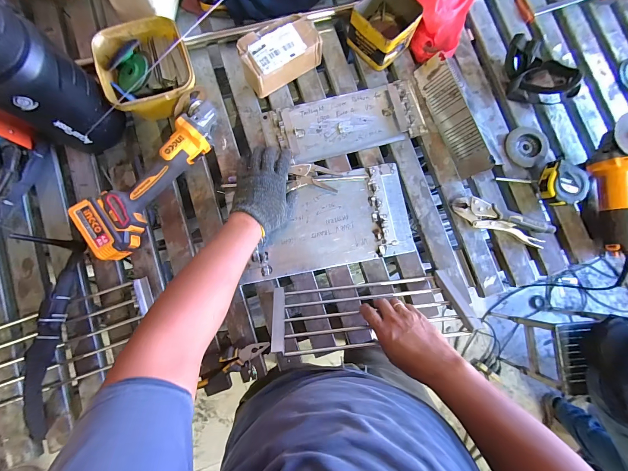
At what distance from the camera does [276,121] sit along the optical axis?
62.5 cm

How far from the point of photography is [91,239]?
51.6 cm

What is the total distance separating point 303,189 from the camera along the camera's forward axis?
61.6cm

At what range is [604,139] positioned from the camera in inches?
23.88

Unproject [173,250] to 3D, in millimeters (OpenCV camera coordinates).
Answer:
(-296, 32, 597)

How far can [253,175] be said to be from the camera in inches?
20.88

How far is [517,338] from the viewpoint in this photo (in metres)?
1.418

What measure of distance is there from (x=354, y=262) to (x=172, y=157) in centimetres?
42.5

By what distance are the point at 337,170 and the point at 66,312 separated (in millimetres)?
614

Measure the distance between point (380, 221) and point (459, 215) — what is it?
17.7 centimetres

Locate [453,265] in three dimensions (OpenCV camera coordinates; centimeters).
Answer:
(30.3, 6.6, 61.5)

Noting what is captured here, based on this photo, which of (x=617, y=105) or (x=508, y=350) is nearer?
(x=617, y=105)

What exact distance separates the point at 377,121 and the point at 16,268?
83.2cm

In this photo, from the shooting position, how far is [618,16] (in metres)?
0.693

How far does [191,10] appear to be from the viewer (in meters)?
0.639

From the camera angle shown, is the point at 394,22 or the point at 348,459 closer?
the point at 348,459

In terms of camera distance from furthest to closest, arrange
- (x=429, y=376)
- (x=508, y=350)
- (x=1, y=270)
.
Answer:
1. (x=508, y=350)
2. (x=1, y=270)
3. (x=429, y=376)

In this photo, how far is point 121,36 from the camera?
1.849 feet

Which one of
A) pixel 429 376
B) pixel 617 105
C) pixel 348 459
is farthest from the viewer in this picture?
pixel 617 105

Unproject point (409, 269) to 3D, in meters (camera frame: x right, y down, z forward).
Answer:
(0.204, 0.074, 0.611)

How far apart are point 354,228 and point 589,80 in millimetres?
671

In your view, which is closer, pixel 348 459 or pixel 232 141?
pixel 348 459

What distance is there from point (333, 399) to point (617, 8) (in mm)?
1095
